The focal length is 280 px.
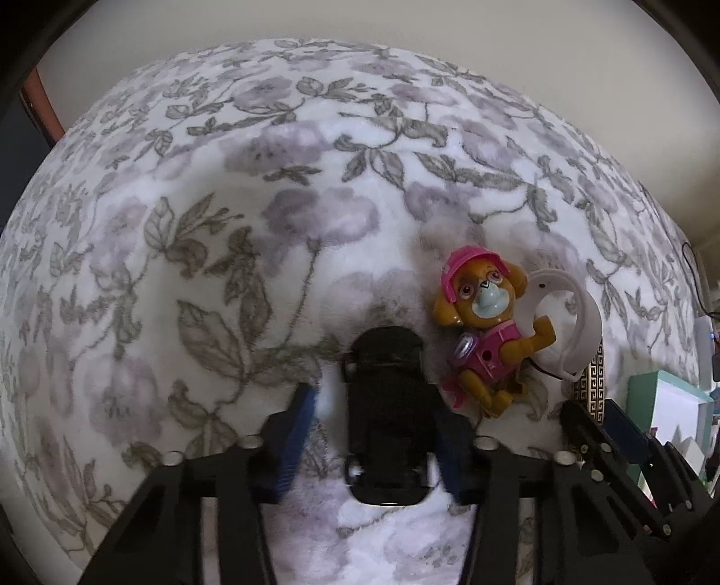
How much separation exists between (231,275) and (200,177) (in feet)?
0.282

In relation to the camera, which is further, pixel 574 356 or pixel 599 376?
pixel 599 376

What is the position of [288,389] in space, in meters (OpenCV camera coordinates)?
(-0.036, 0.034, 0.123)

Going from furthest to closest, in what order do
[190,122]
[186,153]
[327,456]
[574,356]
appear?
[190,122]
[186,153]
[327,456]
[574,356]

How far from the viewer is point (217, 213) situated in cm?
14.5

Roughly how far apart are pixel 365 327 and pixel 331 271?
3.4cm

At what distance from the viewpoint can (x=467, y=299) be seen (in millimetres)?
116

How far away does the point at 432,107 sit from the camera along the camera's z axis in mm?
193

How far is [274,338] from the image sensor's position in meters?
0.129

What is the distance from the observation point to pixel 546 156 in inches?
7.65

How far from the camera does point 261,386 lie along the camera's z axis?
122 millimetres

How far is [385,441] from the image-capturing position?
96mm

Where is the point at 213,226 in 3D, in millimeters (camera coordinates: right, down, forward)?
(-91, -54, 142)

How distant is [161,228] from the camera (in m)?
0.139

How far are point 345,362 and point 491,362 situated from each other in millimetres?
65

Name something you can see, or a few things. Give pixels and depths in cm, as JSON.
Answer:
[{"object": "black toy car", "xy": [384, 360], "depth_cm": 11.3}, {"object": "white wristband", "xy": [580, 333], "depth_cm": 9.3}]

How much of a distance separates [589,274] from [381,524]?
219 mm
